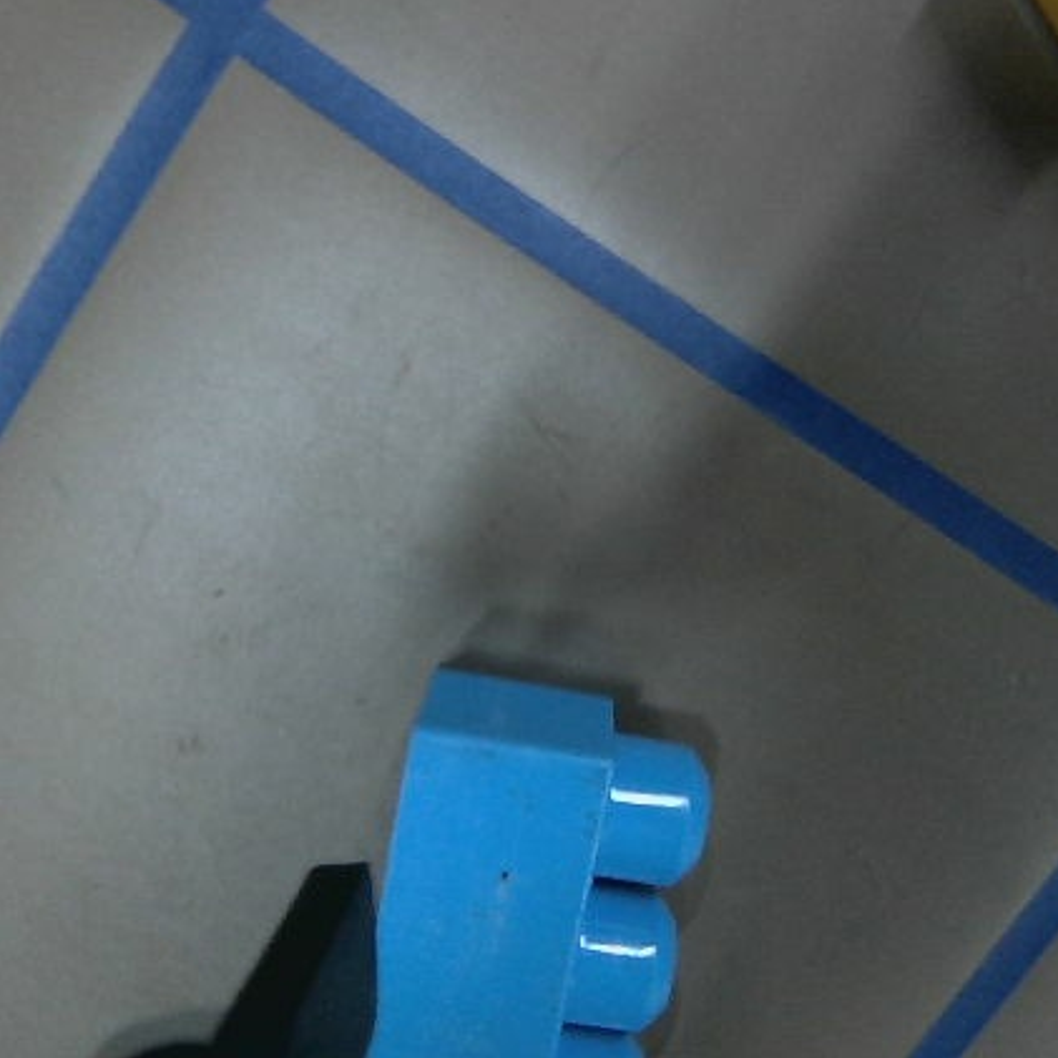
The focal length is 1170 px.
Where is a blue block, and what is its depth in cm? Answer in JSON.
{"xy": [544, 823], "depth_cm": 21.3}
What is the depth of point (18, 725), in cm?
23.9
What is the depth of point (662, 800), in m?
0.22
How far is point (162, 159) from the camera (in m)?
0.22
